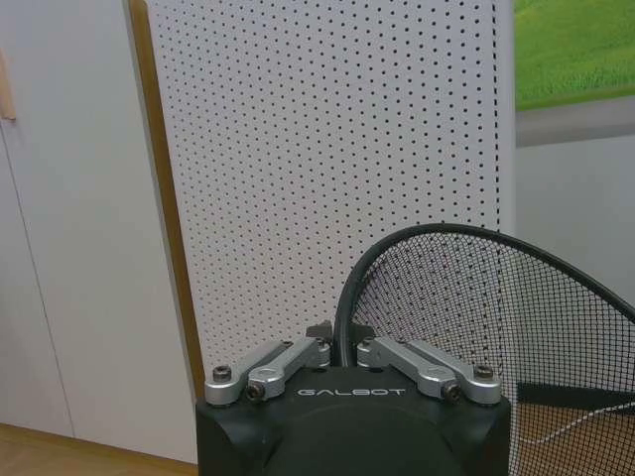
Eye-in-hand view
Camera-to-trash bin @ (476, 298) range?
Looking through the camera, the trash bin @ (476, 298) is about 548 millimeters away.
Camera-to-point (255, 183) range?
Looking through the camera, point (255, 183) is about 633 millimeters away.
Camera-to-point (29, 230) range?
Looking through the camera, point (29, 230) is about 902 millimeters away.
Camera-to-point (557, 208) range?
Looking through the camera, point (557, 208) is about 955 millimeters away.
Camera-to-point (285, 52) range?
Looking through the camera, point (285, 52) is about 573 millimeters away.
